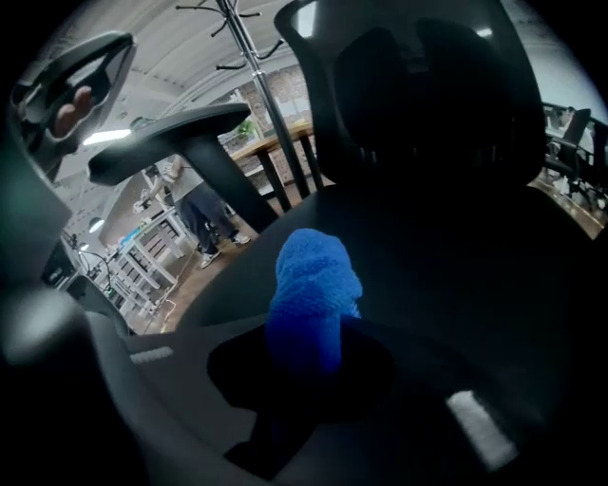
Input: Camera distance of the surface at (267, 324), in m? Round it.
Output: 0.07 meters
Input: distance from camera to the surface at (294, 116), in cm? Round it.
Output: 209 centimeters
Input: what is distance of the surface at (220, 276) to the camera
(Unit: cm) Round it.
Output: 17 centimeters
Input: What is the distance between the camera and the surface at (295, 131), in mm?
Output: 561 millimeters
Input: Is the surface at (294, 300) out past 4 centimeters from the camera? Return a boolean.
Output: true
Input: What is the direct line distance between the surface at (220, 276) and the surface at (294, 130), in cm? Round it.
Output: 67 centimeters
